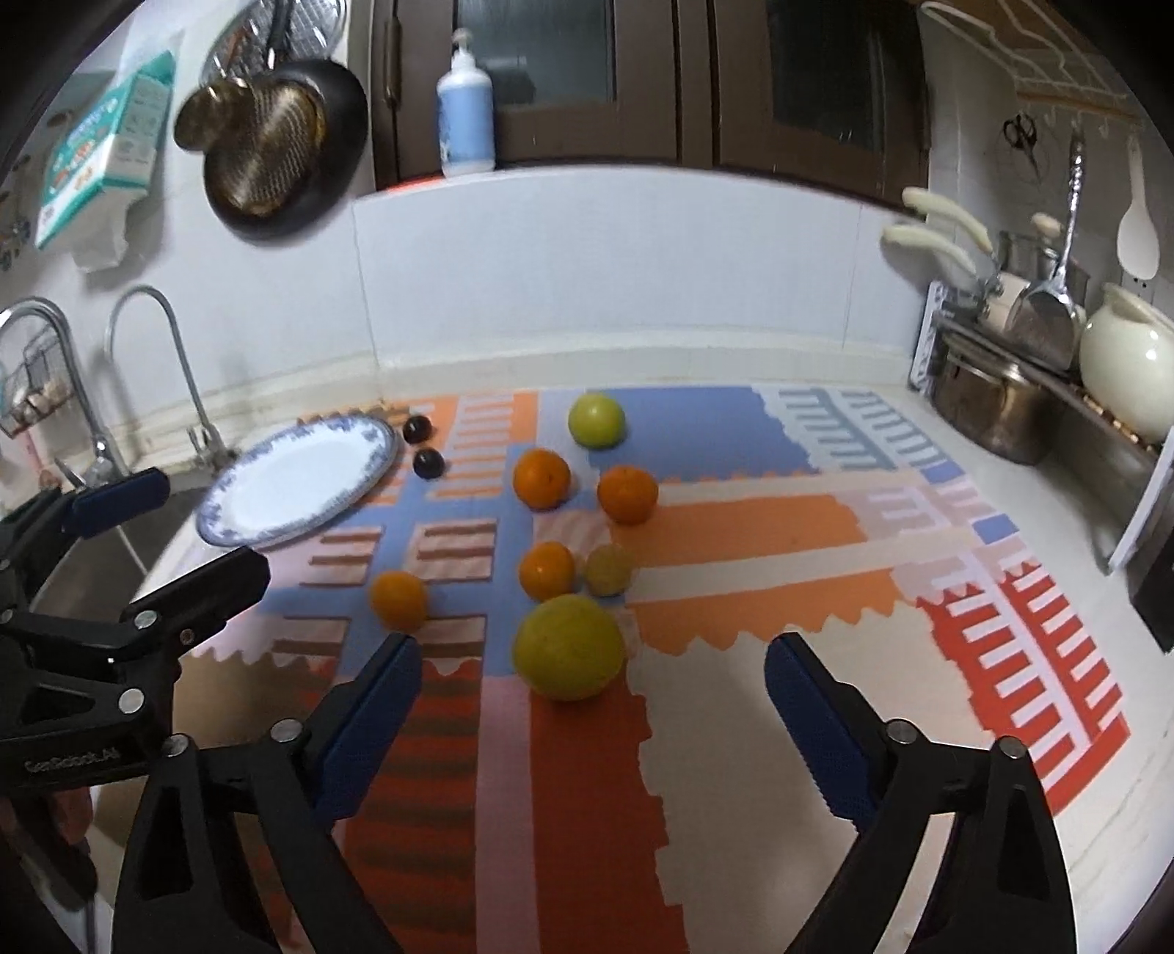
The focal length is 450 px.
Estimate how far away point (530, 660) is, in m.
0.185
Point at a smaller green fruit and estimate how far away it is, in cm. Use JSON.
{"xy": [596, 422], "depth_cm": 36.3}
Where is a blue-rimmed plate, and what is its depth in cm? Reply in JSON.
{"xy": [299, 478], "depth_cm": 35.9}
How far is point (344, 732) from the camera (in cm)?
6.6
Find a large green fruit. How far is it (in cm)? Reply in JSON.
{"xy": [569, 647], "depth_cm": 18.1}
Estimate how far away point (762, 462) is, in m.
0.363
